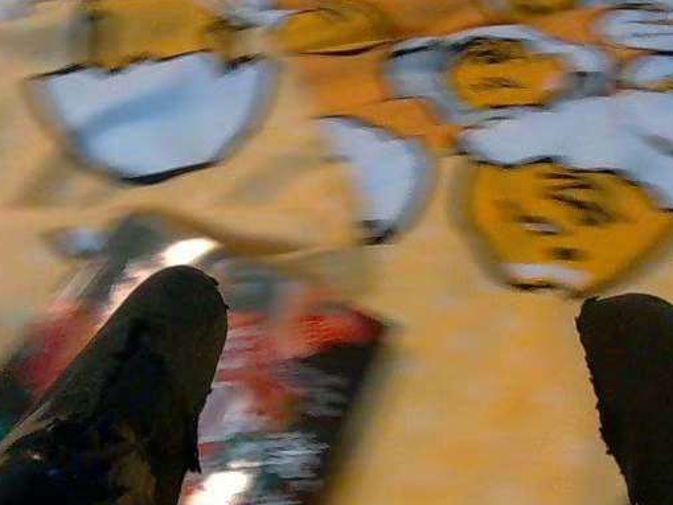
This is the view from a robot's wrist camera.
- depth at the book located at (269, 382): 21 cm
- depth at pixel (496, 15): 52 cm
- depth at pixel (641, 120): 36 cm
- depth at pixel (102, 205): 27 cm
- depth at pixel (93, 372): 7 cm
- depth at pixel (68, 169): 28 cm
